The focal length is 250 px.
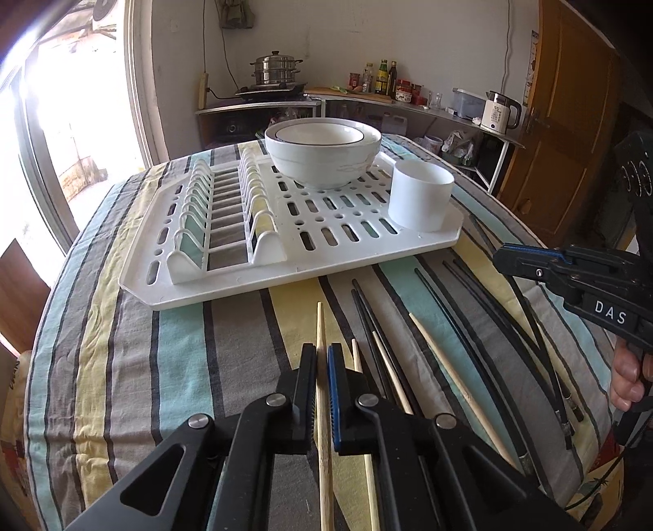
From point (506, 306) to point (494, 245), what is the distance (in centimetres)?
10.7

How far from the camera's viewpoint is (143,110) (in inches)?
30.27

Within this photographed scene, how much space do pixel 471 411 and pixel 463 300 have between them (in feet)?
0.350

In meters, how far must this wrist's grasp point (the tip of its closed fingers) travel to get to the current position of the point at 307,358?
0.025

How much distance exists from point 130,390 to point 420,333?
9.31 inches

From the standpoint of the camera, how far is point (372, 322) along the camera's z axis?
0.192 meters

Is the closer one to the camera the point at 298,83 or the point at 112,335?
the point at 112,335

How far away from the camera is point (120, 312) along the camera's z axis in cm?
18.5

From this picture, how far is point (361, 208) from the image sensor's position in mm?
290

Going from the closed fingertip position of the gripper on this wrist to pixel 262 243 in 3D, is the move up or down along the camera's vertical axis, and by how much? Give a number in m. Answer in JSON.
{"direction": "up", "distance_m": 0.070}

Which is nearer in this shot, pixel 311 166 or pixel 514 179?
pixel 311 166

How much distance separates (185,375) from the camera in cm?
15.6

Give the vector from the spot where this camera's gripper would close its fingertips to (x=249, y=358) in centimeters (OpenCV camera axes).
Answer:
(-5.2, 1.7, 3.9)

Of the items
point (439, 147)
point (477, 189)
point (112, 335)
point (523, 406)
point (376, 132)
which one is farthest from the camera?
point (439, 147)

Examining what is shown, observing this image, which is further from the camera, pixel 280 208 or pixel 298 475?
pixel 280 208

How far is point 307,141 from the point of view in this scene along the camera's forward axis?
0.315m

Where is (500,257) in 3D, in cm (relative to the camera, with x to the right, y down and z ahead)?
(12.2, -1.9, 14.1)

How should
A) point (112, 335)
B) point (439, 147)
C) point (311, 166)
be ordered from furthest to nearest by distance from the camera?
point (439, 147) → point (311, 166) → point (112, 335)

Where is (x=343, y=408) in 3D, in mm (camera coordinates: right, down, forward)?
(7, 41, 77)

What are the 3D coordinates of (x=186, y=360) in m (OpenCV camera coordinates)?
(-0.103, 0.056, 0.163)

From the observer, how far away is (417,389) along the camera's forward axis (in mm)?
157

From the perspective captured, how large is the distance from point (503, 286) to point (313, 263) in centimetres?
20.9

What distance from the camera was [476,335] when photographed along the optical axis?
0.187m

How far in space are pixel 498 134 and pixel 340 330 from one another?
1388 mm

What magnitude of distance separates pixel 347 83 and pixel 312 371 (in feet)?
5.710

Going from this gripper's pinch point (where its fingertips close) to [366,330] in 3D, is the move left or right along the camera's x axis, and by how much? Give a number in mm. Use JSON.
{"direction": "right", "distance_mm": 33}

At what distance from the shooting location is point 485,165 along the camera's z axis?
4.005 ft
